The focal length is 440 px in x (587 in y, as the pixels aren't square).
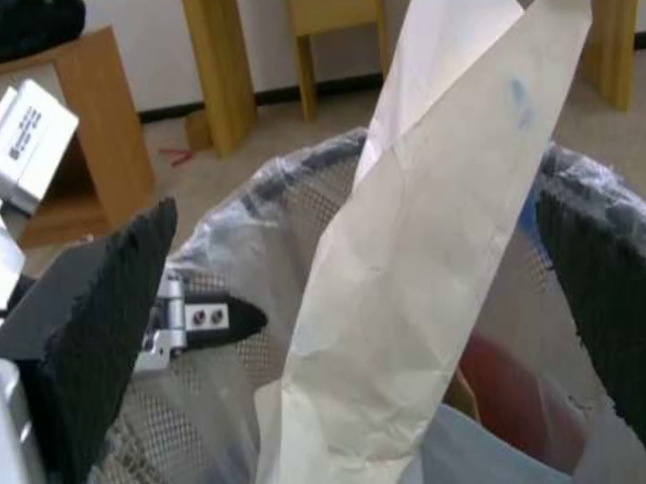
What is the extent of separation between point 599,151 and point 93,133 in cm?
139.4

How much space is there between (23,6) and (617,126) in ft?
5.379

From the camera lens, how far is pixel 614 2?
1231mm

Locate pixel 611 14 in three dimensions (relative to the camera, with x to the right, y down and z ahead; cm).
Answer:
(83.7, -49.8, 125.7)

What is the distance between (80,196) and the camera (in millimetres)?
1492

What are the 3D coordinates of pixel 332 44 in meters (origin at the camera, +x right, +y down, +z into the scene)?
(0.040, -0.613, 1.805)

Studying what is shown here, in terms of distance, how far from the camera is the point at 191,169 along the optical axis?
165.6cm

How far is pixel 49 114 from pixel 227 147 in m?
1.578

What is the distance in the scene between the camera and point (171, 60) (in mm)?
2028

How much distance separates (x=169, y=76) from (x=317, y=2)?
0.852m

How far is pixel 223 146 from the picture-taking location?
1.680m

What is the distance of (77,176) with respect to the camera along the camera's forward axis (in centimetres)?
155.8

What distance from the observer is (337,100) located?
5.947ft

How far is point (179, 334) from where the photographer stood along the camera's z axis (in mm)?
224

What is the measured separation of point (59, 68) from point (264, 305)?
1.229 metres

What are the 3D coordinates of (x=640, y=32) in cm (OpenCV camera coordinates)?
(109.5, -54.4, 149.4)

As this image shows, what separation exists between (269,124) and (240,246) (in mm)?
1641

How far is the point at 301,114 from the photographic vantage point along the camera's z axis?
1.807 m
